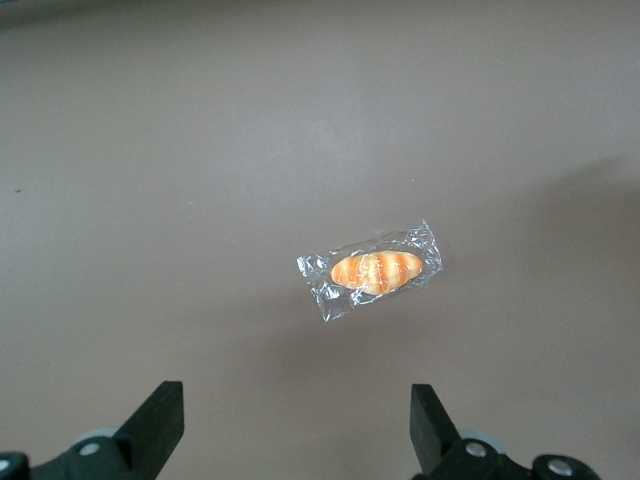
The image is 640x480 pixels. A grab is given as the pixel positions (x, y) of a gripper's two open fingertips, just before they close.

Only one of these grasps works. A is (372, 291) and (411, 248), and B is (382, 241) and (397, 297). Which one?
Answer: B

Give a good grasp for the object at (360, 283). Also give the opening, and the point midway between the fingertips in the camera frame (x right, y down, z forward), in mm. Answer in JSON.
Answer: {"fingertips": [[381, 243], [386, 302]], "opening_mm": 89, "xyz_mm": [92, 42, 582]}

